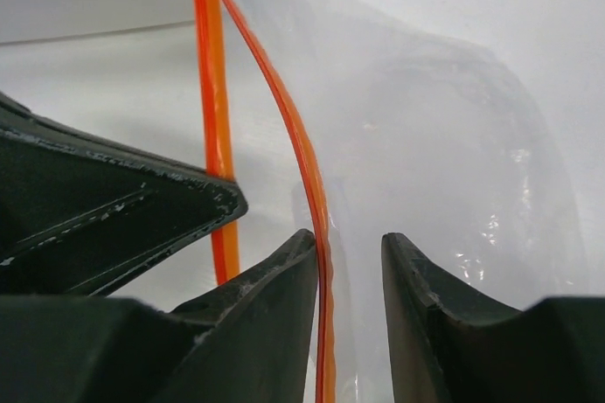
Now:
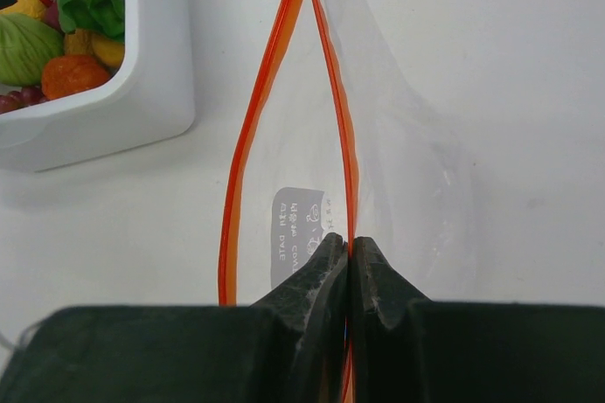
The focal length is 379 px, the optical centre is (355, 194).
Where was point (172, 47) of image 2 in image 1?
out of view
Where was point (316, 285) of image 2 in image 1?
on the gripper
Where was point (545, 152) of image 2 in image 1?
out of view
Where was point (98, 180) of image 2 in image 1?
[87, 70]
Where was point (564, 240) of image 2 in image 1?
out of view
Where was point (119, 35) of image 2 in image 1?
out of view
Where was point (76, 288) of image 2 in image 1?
hidden
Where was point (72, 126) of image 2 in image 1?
out of view
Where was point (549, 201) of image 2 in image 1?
out of view
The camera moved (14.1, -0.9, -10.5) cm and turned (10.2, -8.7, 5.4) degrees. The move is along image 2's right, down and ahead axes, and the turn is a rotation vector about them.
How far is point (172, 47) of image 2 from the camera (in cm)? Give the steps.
Match in image 1: out of view, so can't triangulate
Depth ≈ 43.8 cm
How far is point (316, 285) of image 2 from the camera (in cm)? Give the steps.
Match in image 1: it moves with the camera, so can't triangulate
Depth ≈ 9.2 cm
